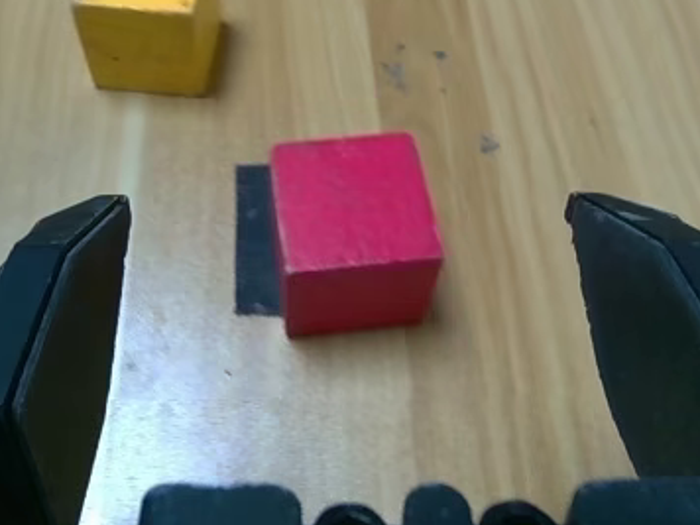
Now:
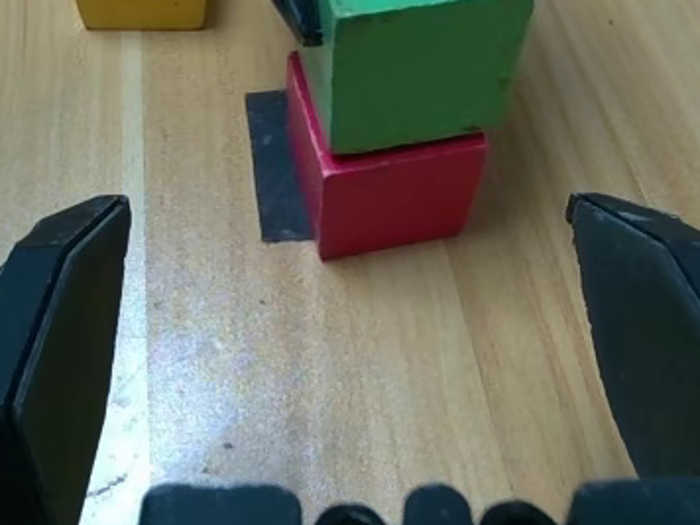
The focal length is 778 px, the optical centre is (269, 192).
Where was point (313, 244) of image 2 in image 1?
[281, 320]
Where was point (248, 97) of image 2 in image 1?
[239, 169]
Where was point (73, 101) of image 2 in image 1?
[75, 158]
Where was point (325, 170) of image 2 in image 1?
[288, 265]
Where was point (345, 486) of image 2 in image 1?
out of view
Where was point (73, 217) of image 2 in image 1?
on the gripper
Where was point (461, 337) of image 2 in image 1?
[406, 424]
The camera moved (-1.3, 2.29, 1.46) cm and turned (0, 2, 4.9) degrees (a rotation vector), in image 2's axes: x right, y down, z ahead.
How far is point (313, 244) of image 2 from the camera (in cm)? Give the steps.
In image 1: (281, 320)
Lens distortion: small
Without the rotation = (281, 320) rotated by (0, -2, -4.9) degrees = (265, 320)
Shift in y = 320 - 244 = 76 px
Pixels from centre = 320 - 192 = 128 px
Depth = (focal length * move down - pixels from centre * move ahead) / shift = (778 * 2.29 - 128 * 1.46) / 76 = (1781.62 - 186.88) / 76 = 1594.74 / 76 = 21.0 cm
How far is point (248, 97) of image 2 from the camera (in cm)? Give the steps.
In image 1: (239, 169)
Lens distortion: small
Without the rotation = (239, 169) rotated by (0, -2, -4.9) degrees = (210, 173)
Shift in y = 173 - 97 = 76 px
Pixels from centre = 173 - 192 = -19 px
Depth = (focal length * move down - pixels from centre * move ahead) / shift = (778 * 2.29 - (-19) * 1.46) / 76 = (1781.62 - (-27.74)) / 76 = 1809.36 / 76 = 23.8 cm
